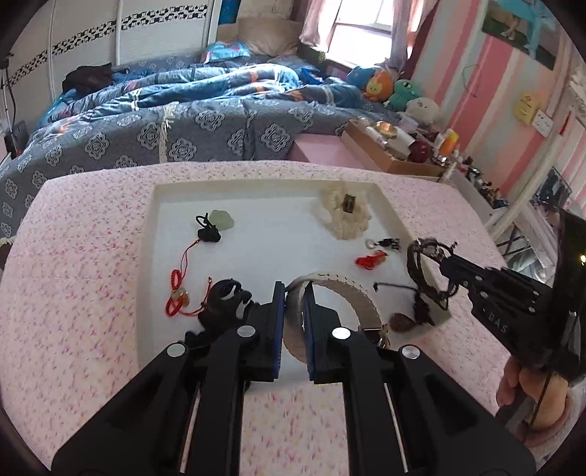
Estimate how far from the lens the spot at pixel (345, 175) is.

39.4 centimeters

Depth order question: does the spot at pixel (193, 239) come after the spot at pixel (145, 141) going away from the camera?

Nope

Hey, which is nearer the camera, the spot at pixel (363, 106) or the spot at pixel (277, 114)?

The spot at pixel (277, 114)

Tell me how far into the scene the spot at pixel (468, 204) sits, measured from the camera.

48.8 centimeters

How far from the camera would you say the spot at pixel (441, 68) is?

71.4 centimeters

how far is the spot at pixel (193, 239) from the spot at pixel (345, 175) in real life

28.1 centimeters

